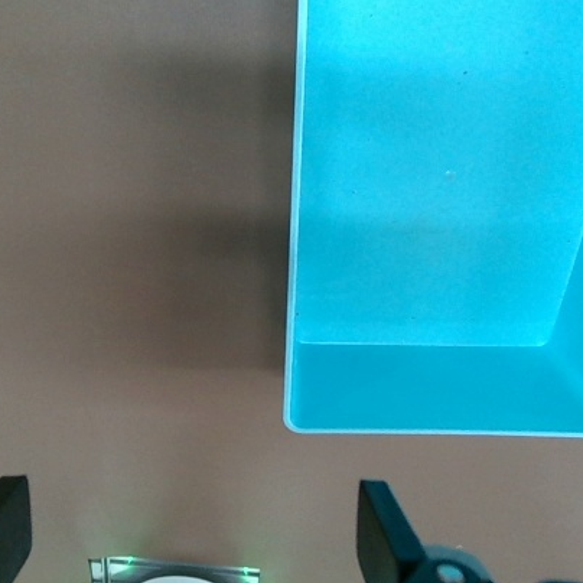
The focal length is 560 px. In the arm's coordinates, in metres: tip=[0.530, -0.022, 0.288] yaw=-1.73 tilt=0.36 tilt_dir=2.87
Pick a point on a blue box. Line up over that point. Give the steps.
Blue box: at (494, 231)
Going straight down, the gripper lands at: (233, 195)
Offset right in the picture: about 0.202 m
Offset up in the picture: about -0.028 m
Picture right, in the arm's axes = (cos(yaw), sin(yaw)) = (cos(-1.73), sin(-1.73)) = (-0.159, -0.987)
Picture up, in the arm's axes = (-sin(yaw), cos(yaw)) = (0.987, -0.159)
Move = offset right * picture right + offset up * picture up = 0.202 * (-0.159, -0.987) + (-0.028) * (0.987, -0.159) = (-0.060, -0.195) m
Goal = tip + move = (0.530, -0.022) + (-0.060, -0.195) = (0.470, -0.217) m
Length of the move = sqrt((-0.060)^2 + (-0.195)^2) = 0.204 m
Already lined up (within 0.02 m)? 0.204 >= 0.02, so no
